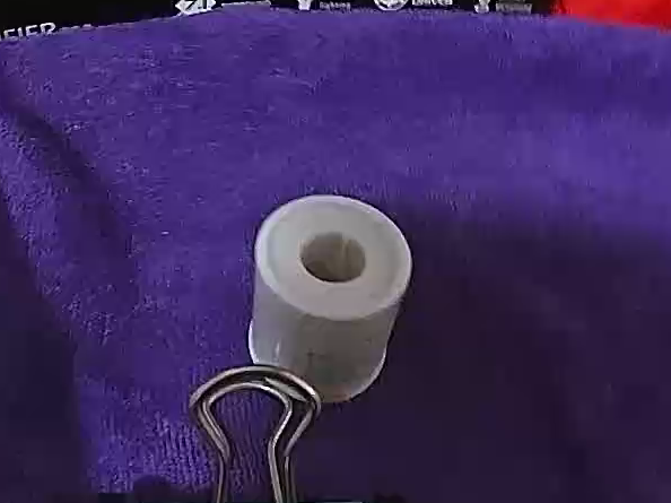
Q: Estimate how far from the lens the white cylinder at (332, 263) is.
A: 13 cm
Q: Can you estimate how far the purple towel at (659, 412) is from the white cylinder at (332, 263)?
A: 9 cm
